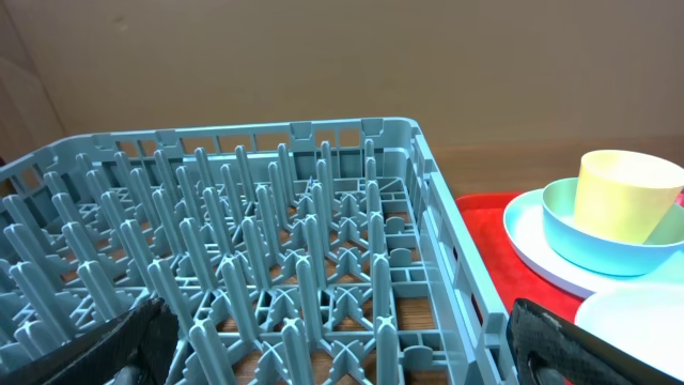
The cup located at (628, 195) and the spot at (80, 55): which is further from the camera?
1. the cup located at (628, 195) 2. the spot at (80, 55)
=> 2.
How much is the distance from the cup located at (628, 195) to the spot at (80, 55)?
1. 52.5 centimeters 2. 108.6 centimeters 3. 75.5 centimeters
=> 3.
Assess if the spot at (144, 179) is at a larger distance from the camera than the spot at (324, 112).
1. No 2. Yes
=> 1.
